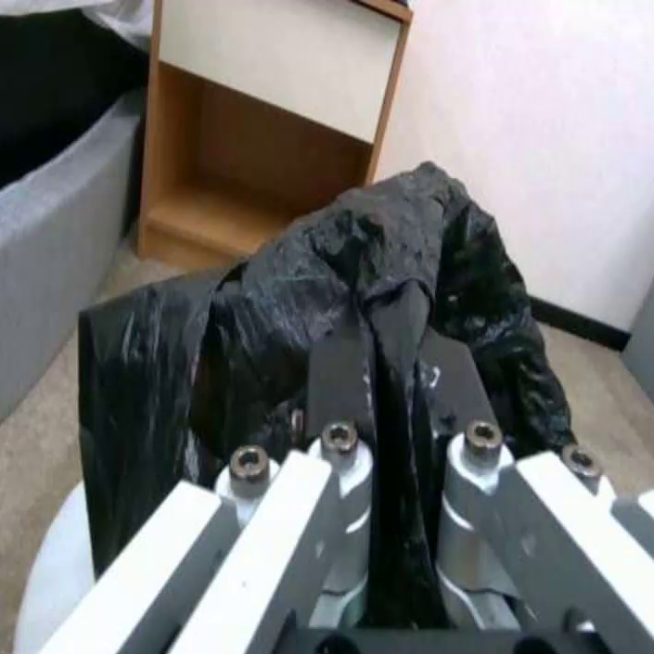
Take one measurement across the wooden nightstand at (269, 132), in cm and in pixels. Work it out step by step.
Actual size: about 40.8 cm
Edges: (147, 124), (382, 140)
Size in pixels = sqrt((382 - 147)^2 + (140 - 124)^2) = 236 px
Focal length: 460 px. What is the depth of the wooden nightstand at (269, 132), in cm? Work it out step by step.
Depth = focal length * actual size / size in pixels = 460 * 40.8 / 236 = 79.5 cm
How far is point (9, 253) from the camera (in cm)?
47.8
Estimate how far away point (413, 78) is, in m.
1.07
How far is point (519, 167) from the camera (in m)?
1.13
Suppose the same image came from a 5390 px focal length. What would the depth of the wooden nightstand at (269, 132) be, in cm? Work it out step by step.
Depth = focal length * actual size / size in pixels = 5390 * 40.8 / 236 = 931.8 cm
